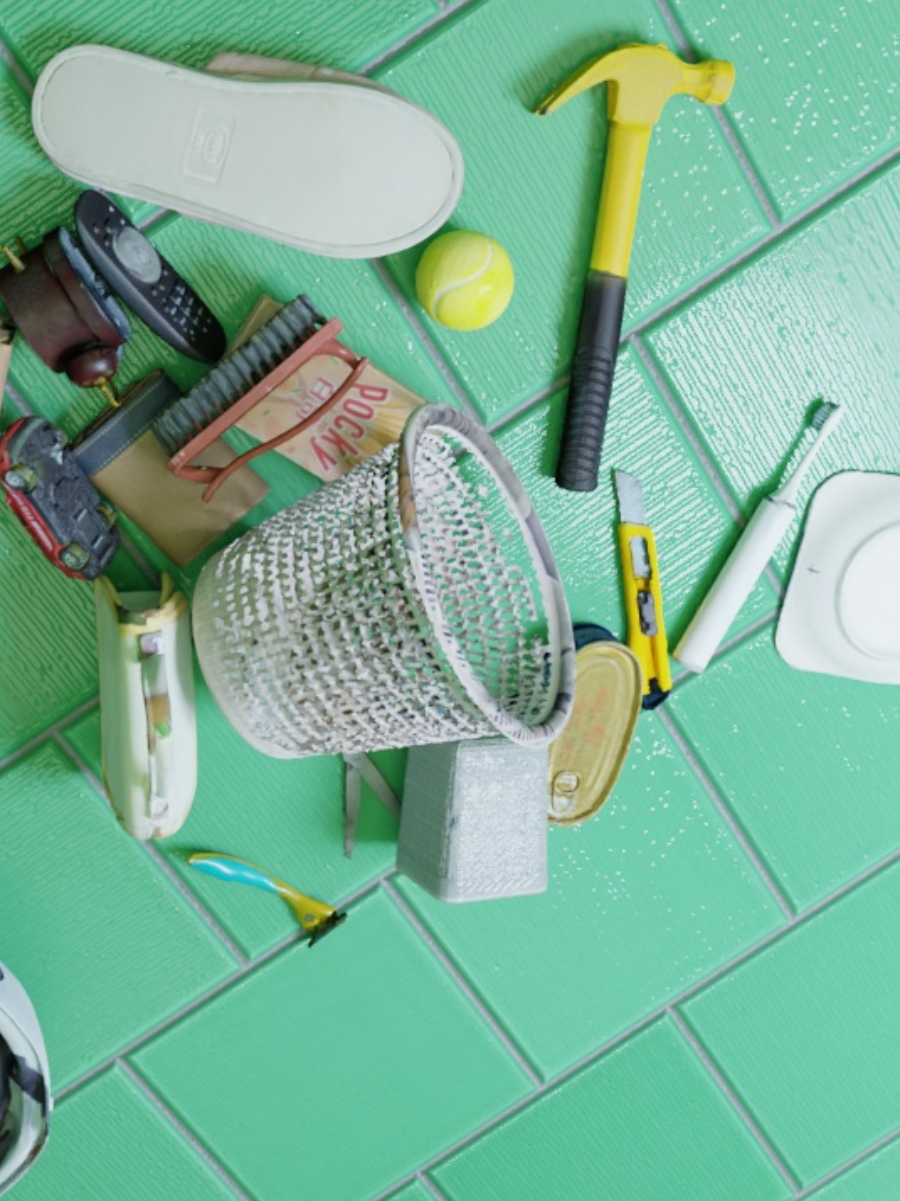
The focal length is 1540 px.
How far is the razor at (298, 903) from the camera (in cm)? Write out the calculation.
Edge pixels: (186, 857), (333, 930)
Real span parallel to the image plane ≈ 12.3 cm
Apparent span = sqrt((333 - 186)^2 + (930 - 857)^2) = 164 px
Distance from the camera = focal length * real span / apparent span = 1540 * 12.3 / 164 = 115.5 cm
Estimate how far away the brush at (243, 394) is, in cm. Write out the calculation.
Edge pixels: (167, 466), (340, 341)
Real span parallel to the image plane ≈ 13.8 cm
Apparent span = sqrt((340 - 167)^2 + (466 - 341)^2) = 213 px
Distance from the camera = focal length * real span / apparent span = 1540 * 13.8 / 213 = 99.8 cm
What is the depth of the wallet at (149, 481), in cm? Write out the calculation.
Edge pixels: (110, 408), (225, 535)
Real span parallel to the image plane ≈ 11.6 cm
Apparent span = sqrt((225 - 110)^2 + (535 - 408)^2) = 171 px
Distance from the camera = focal length * real span / apparent span = 1540 * 11.6 / 171 = 104.5 cm
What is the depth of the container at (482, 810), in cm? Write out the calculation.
Edge pixels: (472, 739), (472, 901)
Real span parallel to the image plane ≈ 11.8 cm
Apparent span = 901 - 739 = 162 px
Distance from the camera = focal length * real span / apparent span = 1540 * 11.8 / 162 = 112.2 cm
